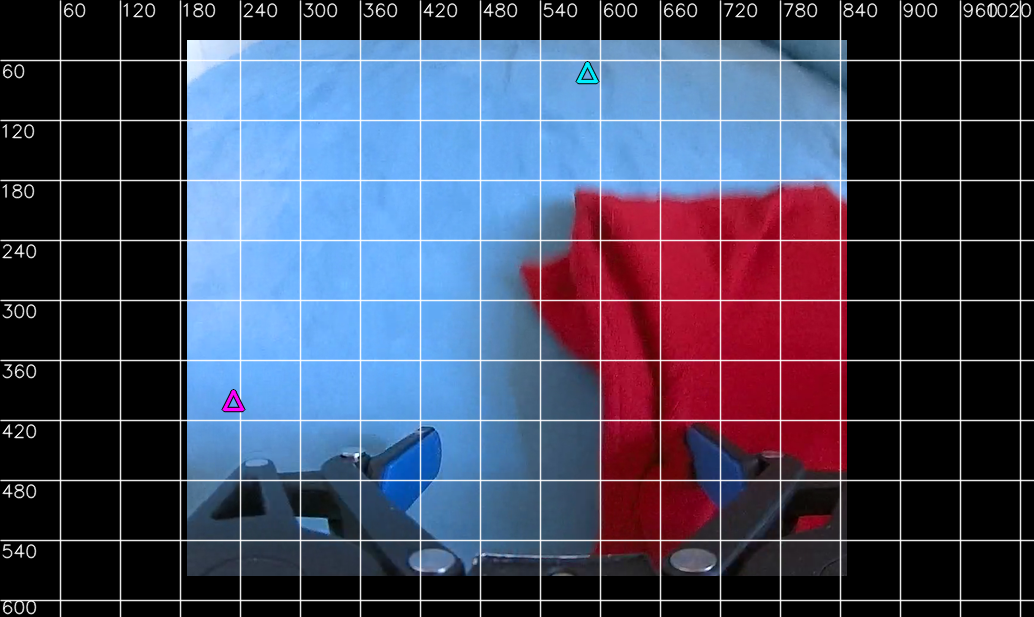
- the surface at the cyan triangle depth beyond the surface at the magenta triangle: 0.31 m.
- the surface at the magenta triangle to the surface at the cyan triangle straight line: 0.50 m.
